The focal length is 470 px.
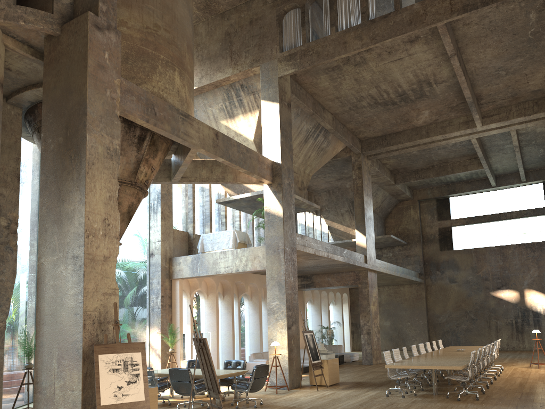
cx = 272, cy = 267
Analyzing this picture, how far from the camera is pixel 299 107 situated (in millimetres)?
16224

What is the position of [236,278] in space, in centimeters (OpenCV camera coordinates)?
(-140, 41, 1821)

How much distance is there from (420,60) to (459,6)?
2.86 metres

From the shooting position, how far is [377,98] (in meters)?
16.1

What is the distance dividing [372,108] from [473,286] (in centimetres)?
1350

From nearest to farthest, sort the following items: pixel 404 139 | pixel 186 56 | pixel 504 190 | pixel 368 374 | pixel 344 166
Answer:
1. pixel 186 56
2. pixel 368 374
3. pixel 404 139
4. pixel 344 166
5. pixel 504 190

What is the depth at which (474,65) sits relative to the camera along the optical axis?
14211 millimetres

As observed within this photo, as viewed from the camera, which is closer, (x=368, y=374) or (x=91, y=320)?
(x=91, y=320)

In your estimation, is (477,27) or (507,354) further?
(507,354)

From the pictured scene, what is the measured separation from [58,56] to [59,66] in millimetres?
180

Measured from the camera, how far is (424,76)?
583 inches

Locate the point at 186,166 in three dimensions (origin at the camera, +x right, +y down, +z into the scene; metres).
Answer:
(-2.14, -2.51, 11.64)

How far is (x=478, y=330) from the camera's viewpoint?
2553 cm

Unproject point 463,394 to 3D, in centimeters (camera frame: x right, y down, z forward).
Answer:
(440, 292, 1079)

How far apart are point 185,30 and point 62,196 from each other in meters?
5.81

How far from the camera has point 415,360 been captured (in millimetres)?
11249

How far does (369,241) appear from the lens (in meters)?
19.6

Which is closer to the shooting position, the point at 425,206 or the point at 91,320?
the point at 91,320

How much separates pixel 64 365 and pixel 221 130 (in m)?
11.1

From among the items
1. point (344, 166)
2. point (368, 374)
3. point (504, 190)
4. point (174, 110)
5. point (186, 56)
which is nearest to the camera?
point (174, 110)

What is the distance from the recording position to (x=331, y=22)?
1271 centimetres

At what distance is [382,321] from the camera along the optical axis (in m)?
28.0

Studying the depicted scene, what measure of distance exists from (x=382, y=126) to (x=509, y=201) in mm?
39521
